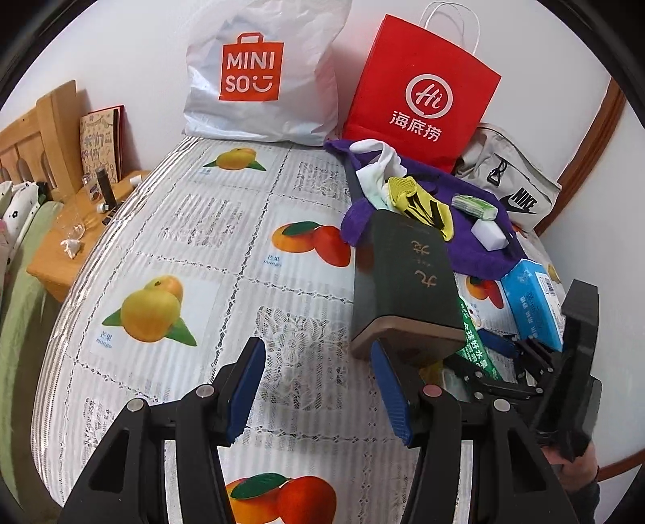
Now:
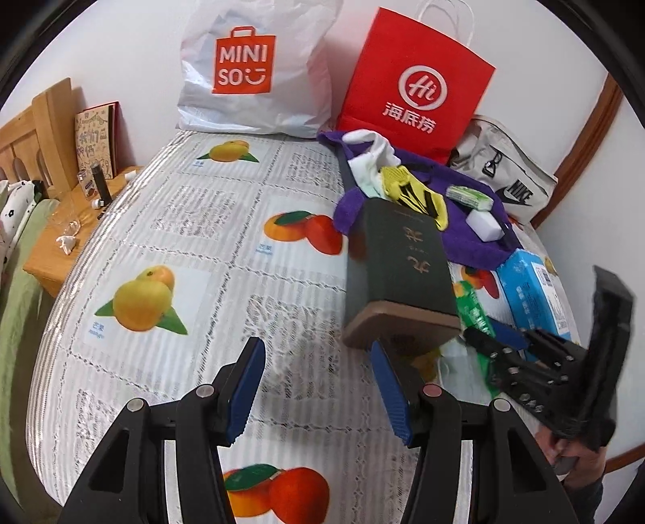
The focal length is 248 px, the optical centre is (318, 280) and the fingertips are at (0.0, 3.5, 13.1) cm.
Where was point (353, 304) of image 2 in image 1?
[361, 317]
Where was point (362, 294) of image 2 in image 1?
[370, 307]
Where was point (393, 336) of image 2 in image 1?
[399, 349]
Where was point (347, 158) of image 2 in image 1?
[354, 168]
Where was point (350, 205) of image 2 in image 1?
[357, 216]
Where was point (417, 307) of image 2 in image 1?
[423, 321]
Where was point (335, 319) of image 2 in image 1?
[343, 331]
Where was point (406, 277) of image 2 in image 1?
[413, 290]
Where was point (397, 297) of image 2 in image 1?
[404, 312]
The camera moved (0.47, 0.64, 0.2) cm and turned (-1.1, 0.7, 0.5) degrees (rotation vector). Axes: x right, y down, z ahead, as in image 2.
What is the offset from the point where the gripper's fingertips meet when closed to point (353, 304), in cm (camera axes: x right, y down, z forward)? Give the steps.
In image 1: (361, 317)
Lens distortion: small
With the camera's turn undone = (361, 317) rotated by (1.1, -0.7, -0.5) degrees = (358, 312)
Shift in y = 312 - 304 = 8 px, too small to triangulate
Estimated depth ≈ 18.7 cm
Right of the camera = (x - centre x) · depth / focal length = (353 - 318) · 18.7 / 248 = 2.6 cm
Down from the camera = (y - centre y) · depth / focal length = (304 - 280) · 18.7 / 248 = 1.8 cm
Offset = (right, down, depth) - fingertips = (2.6, 1.8, 18.7) - (0.0, 3.5, 13.1) = (2.6, -1.7, 5.6) cm
If I closed now, would that point be between the fingertips? no
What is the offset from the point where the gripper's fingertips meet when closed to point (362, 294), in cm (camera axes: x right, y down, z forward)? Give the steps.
In image 1: (370, 307)
Lens distortion: small
With the camera's turn undone = (370, 307) rotated by (1.1, -0.7, -0.5) degrees = (367, 302)
Shift in y = 302 - 294 = 8 px, too small to triangulate
Estimated depth ≈ 16.9 cm
Right of the camera = (x - centre x) · depth / focal length = (362 - 318) · 16.9 / 248 = 3.0 cm
Down from the camera = (y - centre y) · depth / focal length = (294 - 280) · 16.9 / 248 = 1.0 cm
Offset = (right, down, depth) - fingertips = (3.0, 1.0, 16.9) - (0.0, 3.5, 13.1) = (3.0, -2.5, 3.8) cm
If I closed now, would that point be between the fingertips? no
